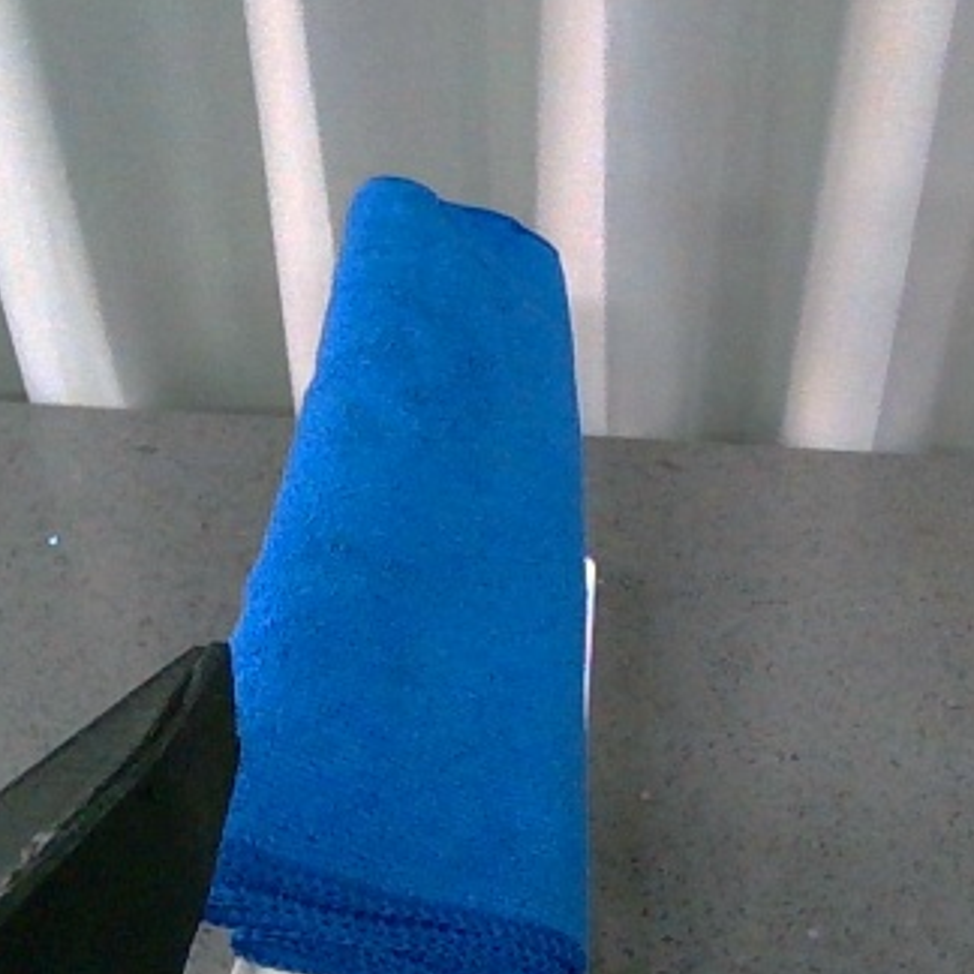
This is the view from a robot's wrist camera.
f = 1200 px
the blue towel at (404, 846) along-axis offset from the jaw tips ... 120 millimeters
the blue towel side relative to gripper (left/right) ... left
up-down alignment to the blue towel, tool frame ... down 154 millimeters
